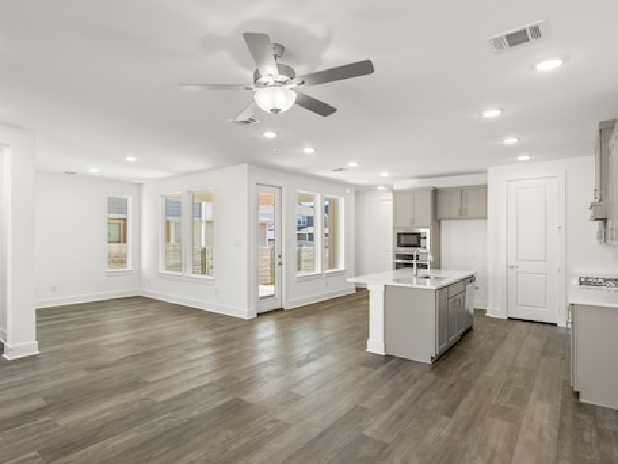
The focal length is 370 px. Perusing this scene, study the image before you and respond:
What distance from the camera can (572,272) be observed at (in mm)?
6005

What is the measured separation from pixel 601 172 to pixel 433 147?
5.97 ft

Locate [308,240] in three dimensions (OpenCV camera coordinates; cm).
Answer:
(-5, 19, 794)

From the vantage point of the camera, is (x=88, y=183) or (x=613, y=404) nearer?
(x=613, y=404)

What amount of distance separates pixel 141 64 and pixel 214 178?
4.24 meters

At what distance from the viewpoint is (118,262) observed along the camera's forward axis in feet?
26.4

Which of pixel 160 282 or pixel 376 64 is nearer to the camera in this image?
pixel 376 64

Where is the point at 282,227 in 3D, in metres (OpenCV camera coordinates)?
(-0.52, -0.08, 6.93)

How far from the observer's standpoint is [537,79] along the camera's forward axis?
3.07m

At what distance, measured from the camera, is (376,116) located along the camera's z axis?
12.6ft

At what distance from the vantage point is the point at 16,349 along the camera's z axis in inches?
153

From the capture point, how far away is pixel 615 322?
3.22 m

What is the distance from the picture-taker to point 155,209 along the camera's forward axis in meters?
7.98

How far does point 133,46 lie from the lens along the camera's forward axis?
2.33 meters

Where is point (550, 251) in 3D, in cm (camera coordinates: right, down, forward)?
(374, 32, 616)

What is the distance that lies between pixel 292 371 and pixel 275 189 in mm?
3840

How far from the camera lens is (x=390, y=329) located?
4.42 m

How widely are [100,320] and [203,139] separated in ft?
11.7

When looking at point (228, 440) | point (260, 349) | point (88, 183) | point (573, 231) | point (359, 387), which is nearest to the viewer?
point (228, 440)

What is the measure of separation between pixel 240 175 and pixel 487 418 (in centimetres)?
485

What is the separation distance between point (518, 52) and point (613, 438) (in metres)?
2.71

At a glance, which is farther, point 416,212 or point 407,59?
point 416,212

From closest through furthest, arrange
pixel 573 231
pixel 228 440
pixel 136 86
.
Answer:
pixel 228 440, pixel 136 86, pixel 573 231
